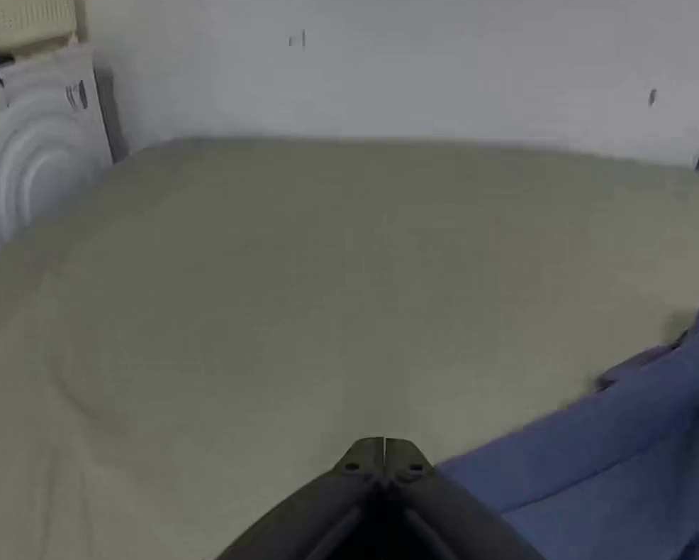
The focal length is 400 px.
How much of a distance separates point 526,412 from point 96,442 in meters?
0.35

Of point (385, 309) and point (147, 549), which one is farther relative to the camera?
point (385, 309)

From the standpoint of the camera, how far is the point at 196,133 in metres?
1.10

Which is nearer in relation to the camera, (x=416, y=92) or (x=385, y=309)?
(x=385, y=309)

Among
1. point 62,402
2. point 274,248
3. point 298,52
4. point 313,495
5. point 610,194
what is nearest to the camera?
point 313,495

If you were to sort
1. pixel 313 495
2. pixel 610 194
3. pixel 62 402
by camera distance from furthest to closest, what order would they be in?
pixel 610 194, pixel 62 402, pixel 313 495

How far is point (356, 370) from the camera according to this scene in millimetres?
339

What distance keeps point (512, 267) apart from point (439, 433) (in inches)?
10.05

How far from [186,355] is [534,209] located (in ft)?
1.80

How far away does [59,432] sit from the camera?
0.937ft

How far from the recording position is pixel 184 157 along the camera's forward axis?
3.051 ft

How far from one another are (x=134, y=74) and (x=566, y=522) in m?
1.38

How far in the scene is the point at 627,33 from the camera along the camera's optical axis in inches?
29.12

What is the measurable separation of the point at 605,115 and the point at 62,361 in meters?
1.24

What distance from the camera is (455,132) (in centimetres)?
98.7

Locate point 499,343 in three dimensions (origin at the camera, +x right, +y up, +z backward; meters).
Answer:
(0.138, -0.059, -0.352)

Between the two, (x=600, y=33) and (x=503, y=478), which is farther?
(x=600, y=33)

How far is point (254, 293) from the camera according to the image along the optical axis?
1.439 ft

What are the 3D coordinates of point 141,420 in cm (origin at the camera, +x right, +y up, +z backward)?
(-17.7, -11.7, -30.0)

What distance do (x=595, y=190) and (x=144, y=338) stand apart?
2.597ft

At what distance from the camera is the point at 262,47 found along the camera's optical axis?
36.99 inches

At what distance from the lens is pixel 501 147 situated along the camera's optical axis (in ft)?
3.07

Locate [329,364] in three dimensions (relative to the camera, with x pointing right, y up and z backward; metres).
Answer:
(-0.018, -0.073, -0.346)
